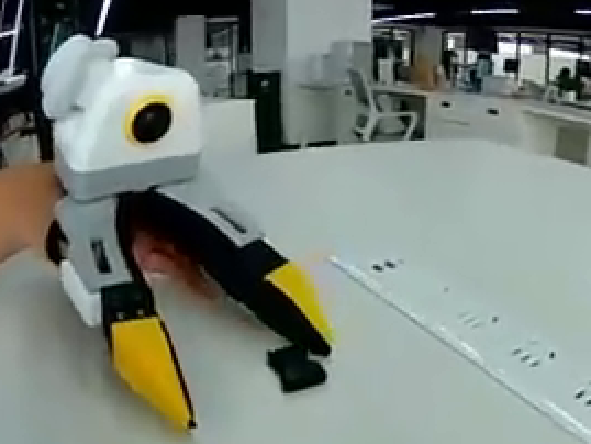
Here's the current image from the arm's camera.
Point (348, 401) lies at roughly 0.19 m from the camera.
In this image, the depth of point (286, 64) is roughly 4.65 m.
In terms of distance to the camera, between point (315, 27) and point (36, 295) the larger belongs to point (315, 27).
